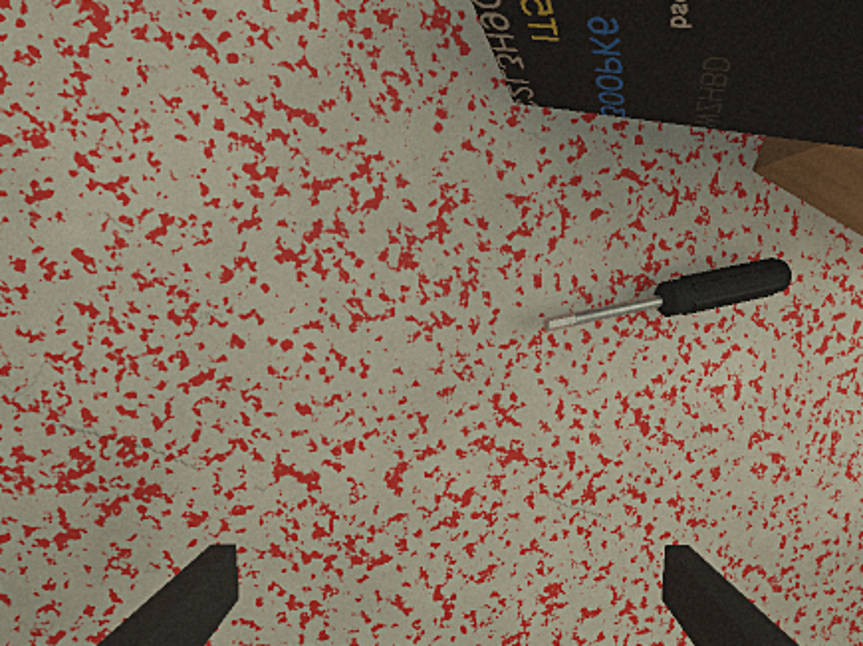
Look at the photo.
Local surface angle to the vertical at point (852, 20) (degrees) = 0°
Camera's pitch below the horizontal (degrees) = 81°
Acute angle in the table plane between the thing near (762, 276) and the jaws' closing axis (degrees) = 12°
